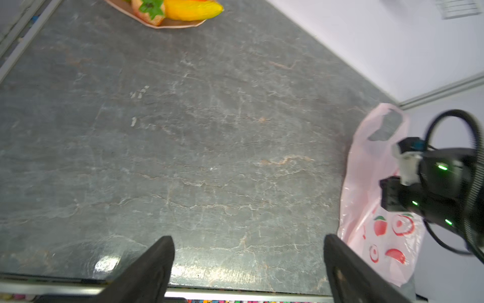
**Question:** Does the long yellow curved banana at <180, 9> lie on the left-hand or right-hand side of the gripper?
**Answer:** left

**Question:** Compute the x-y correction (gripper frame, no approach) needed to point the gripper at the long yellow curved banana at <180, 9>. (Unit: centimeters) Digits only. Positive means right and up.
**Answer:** -11.7, 16.2

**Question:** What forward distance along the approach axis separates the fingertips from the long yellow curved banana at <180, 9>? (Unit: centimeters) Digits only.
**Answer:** 32.9

